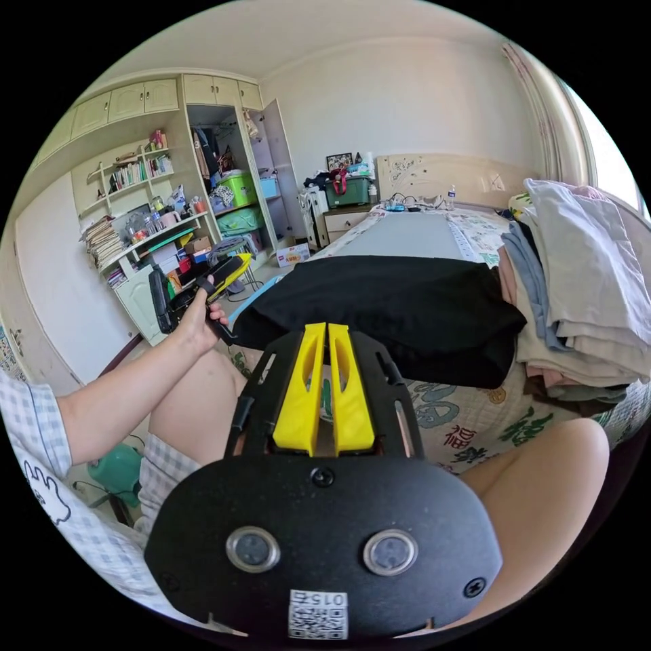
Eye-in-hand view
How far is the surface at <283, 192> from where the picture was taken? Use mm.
2804 mm
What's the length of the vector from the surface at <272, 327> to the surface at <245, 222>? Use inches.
109.6 in
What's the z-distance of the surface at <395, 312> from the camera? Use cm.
35.4 cm
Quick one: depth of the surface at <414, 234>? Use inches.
34.6 in
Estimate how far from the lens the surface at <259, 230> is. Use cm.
278.5 cm
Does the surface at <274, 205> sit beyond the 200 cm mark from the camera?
yep
